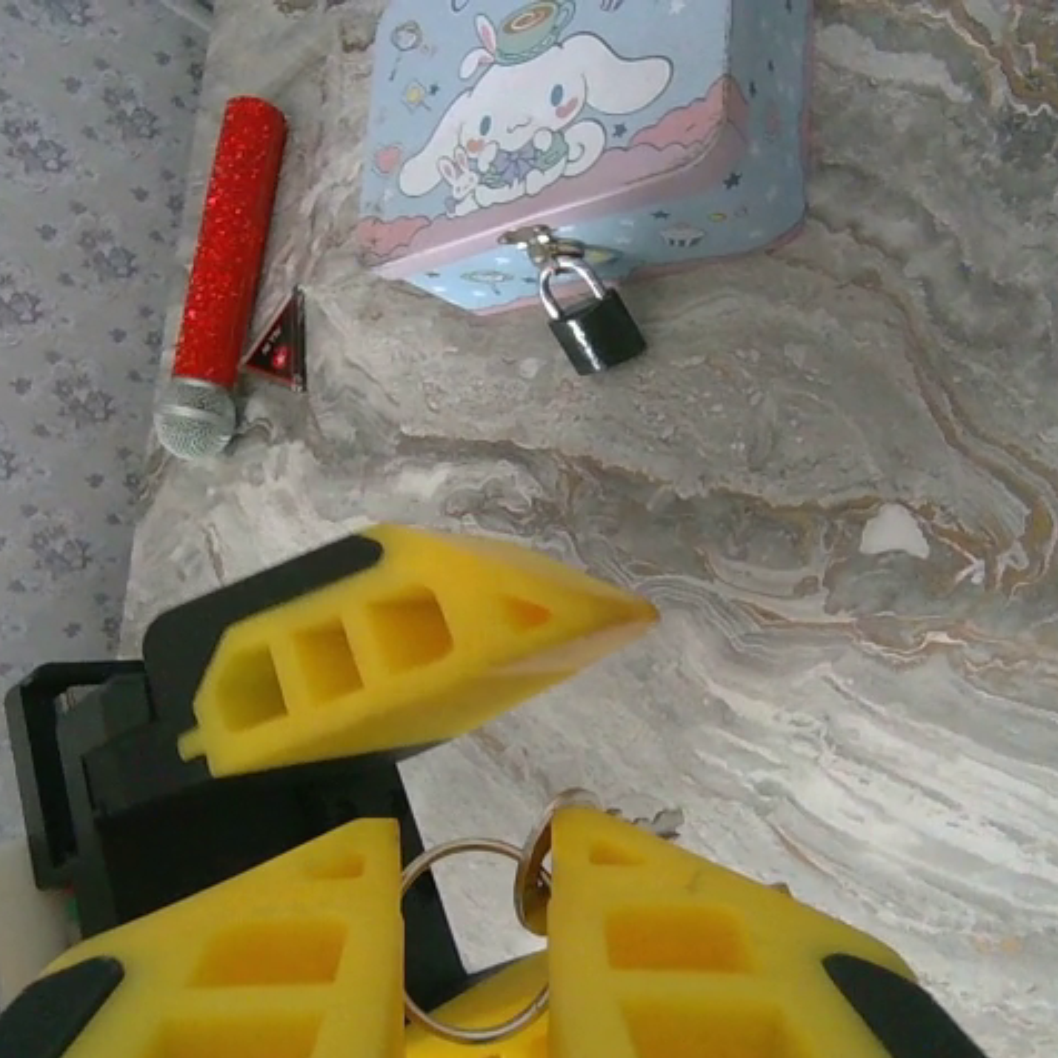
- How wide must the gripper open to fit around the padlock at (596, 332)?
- ~1.2in
